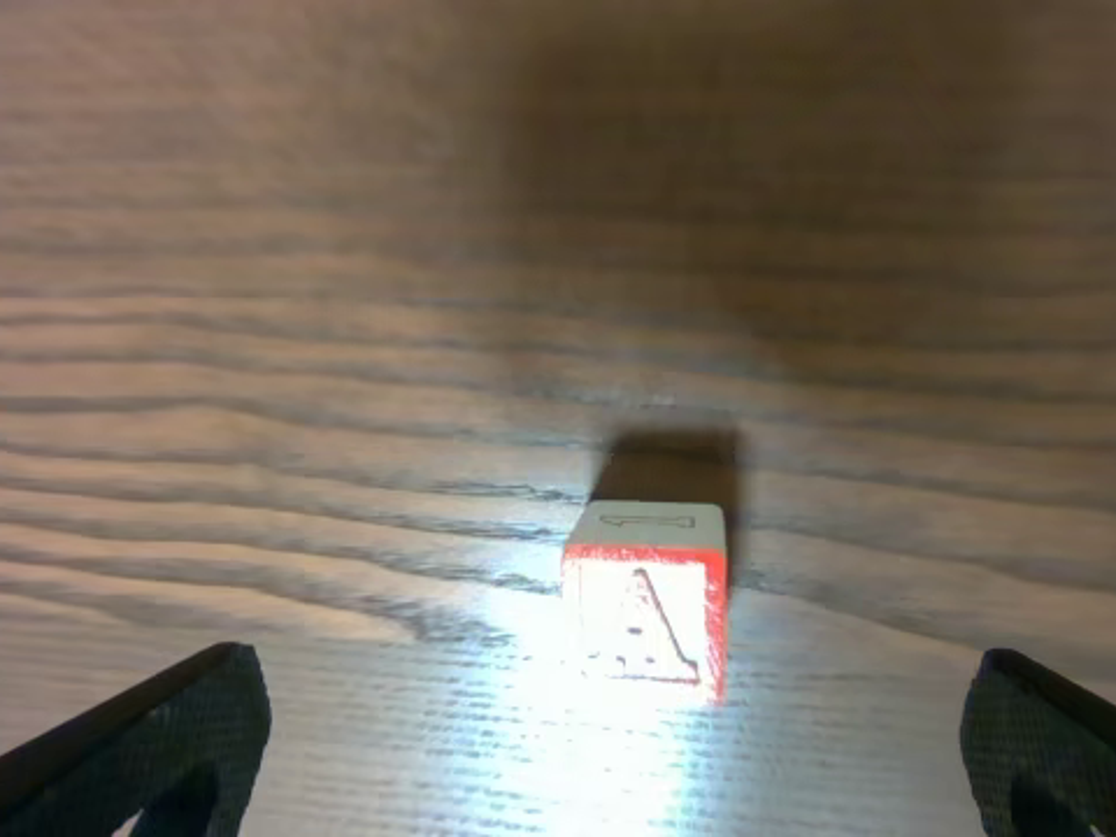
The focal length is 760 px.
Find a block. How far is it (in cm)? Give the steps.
Pixel: (645, 547)
Opposite edges: (645, 503), (645, 691)
Span in pixels = 691 - 503 = 188 px
Real span: about 3.6 cm
Distance = focal length * real span / span in pixels = 760 * 3.6 / 188 = 14.6 cm
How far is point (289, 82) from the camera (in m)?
0.156
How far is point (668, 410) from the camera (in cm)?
15.7
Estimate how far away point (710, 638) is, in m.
0.130
